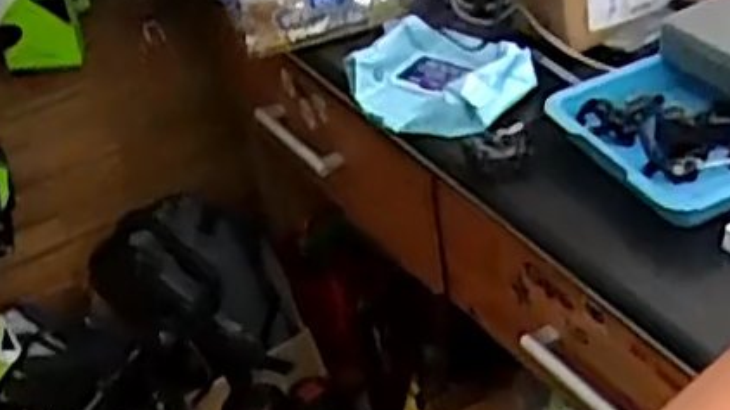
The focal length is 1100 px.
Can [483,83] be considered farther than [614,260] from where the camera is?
Yes

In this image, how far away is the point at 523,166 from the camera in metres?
0.994

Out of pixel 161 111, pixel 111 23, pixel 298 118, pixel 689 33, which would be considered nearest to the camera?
pixel 689 33

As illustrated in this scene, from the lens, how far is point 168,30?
1.538 meters

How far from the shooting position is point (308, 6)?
1.249m

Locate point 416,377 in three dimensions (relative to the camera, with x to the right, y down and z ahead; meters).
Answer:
(0.077, 0.258, 1.627)

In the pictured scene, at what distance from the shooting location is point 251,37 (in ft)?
4.021

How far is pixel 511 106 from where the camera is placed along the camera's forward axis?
42.82 inches

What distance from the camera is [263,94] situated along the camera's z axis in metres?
1.345

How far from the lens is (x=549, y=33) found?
114.2 cm

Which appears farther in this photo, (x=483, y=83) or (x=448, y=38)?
(x=448, y=38)

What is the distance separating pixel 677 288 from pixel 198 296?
2.913ft

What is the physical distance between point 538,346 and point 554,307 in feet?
0.137

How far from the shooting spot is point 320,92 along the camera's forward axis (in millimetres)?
1283

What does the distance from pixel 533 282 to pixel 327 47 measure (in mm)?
368

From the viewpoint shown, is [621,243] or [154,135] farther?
[154,135]

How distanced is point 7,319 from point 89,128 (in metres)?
0.296

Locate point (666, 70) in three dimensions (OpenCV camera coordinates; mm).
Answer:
(290, -130, 1045)

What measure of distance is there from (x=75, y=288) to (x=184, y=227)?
203 millimetres

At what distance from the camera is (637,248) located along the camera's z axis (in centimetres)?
91.6

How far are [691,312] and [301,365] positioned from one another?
2.820ft

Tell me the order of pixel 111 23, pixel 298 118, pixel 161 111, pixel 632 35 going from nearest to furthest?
pixel 632 35
pixel 298 118
pixel 111 23
pixel 161 111

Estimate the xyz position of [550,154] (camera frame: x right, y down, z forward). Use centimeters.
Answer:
(17.1, -4.6, 100.0)
